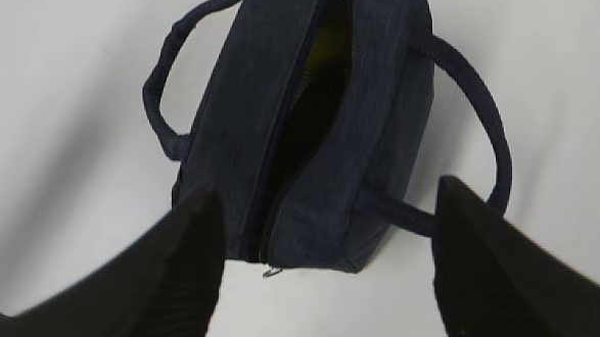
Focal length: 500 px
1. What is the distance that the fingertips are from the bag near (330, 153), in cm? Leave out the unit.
17.7
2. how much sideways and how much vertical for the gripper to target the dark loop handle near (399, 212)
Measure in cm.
4.8 right, 11.2 down
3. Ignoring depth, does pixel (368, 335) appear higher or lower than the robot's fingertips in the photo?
lower
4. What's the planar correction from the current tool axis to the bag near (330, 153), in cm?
0.6 right, 7.5 down
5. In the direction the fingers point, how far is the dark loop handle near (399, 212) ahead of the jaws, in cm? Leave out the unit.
15.0
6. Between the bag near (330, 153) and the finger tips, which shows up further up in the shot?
the bag near (330, 153)
